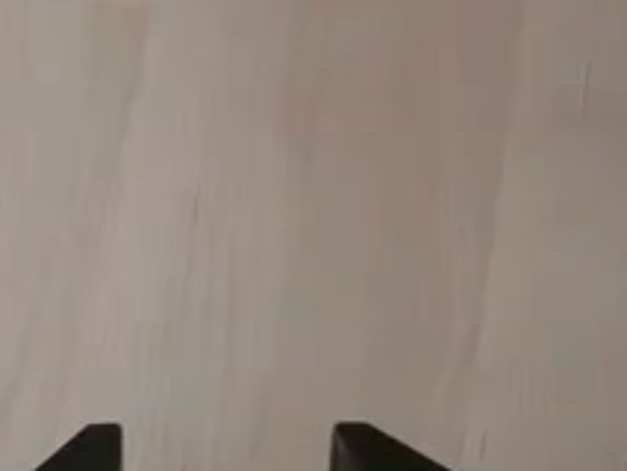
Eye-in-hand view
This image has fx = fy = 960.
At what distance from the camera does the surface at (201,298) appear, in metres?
roughly 0.23m
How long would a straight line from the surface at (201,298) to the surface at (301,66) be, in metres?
roughly 0.07m
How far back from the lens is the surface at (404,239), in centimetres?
roughly 24cm
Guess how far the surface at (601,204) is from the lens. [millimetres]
roughly 246mm
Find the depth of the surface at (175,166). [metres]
roughly 0.24m
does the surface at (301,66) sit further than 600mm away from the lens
nope
